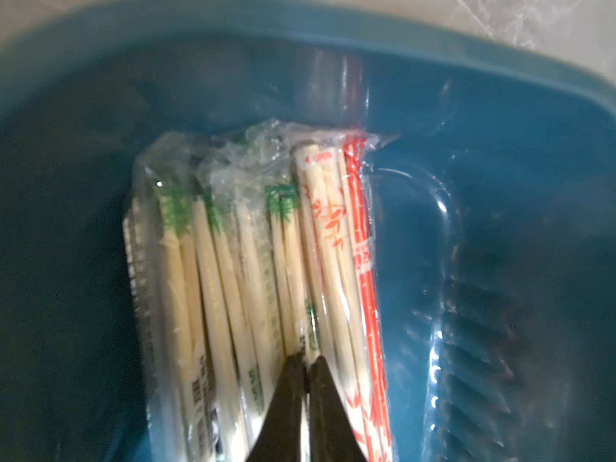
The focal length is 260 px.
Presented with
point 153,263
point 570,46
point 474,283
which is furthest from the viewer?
point 570,46

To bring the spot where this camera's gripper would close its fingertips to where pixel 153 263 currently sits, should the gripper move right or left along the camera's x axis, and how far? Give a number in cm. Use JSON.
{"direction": "left", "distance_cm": 4.4}

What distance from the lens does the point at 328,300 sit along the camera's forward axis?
3.43 inches

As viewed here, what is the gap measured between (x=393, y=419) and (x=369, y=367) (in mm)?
68

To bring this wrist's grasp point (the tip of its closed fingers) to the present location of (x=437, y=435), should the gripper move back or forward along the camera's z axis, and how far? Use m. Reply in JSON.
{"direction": "forward", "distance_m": 0.048}

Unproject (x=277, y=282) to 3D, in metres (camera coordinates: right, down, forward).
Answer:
(-0.010, 0.016, 0.085)

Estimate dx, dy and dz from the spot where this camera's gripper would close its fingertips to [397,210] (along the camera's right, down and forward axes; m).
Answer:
(0.042, -0.057, 0.019)

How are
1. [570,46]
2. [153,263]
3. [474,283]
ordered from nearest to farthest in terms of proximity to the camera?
[153,263], [474,283], [570,46]

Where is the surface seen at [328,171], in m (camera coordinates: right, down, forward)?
(0.007, -0.018, 0.084)

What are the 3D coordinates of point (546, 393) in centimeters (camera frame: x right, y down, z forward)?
(9.0, 5.7, 10.1)

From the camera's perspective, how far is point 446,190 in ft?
0.379

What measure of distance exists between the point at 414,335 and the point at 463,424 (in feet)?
0.153

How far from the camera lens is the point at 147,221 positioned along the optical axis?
7.6cm

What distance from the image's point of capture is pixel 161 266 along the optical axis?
2.98 inches

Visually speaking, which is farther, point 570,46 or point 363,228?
point 570,46

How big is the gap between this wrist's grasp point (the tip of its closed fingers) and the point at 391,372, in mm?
60

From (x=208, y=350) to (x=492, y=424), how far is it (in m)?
0.129

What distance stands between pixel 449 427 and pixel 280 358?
114 millimetres

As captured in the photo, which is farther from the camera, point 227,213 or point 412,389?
point 412,389

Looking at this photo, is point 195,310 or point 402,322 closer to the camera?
point 195,310

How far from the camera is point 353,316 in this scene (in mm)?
89

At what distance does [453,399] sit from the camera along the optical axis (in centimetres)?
13.5

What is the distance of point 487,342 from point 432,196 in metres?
0.066

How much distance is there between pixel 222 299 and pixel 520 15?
18.4 centimetres

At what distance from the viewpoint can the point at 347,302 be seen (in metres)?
0.088

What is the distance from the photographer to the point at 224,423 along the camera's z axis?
82mm

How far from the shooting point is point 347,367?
8.9 cm
